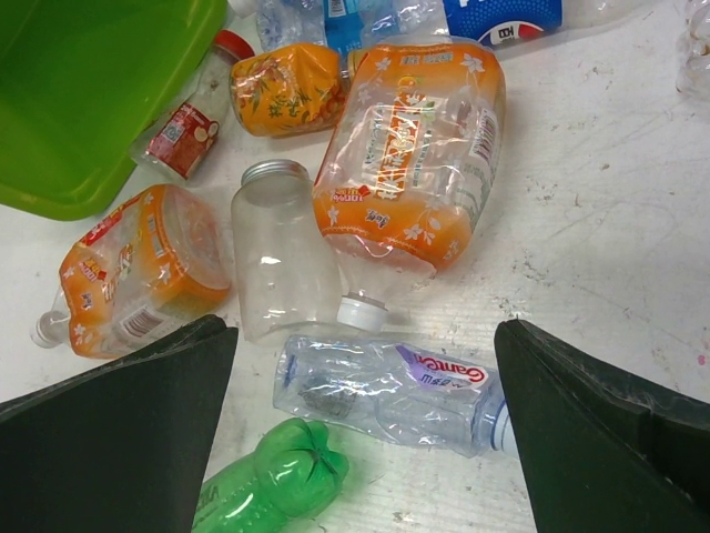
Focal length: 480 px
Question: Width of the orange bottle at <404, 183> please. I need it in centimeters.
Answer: 10.8 cm

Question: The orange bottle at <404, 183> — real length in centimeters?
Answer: 19.5 cm

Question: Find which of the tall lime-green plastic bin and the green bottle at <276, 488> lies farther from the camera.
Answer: the tall lime-green plastic bin

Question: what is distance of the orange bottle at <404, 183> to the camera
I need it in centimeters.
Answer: 30.4 cm

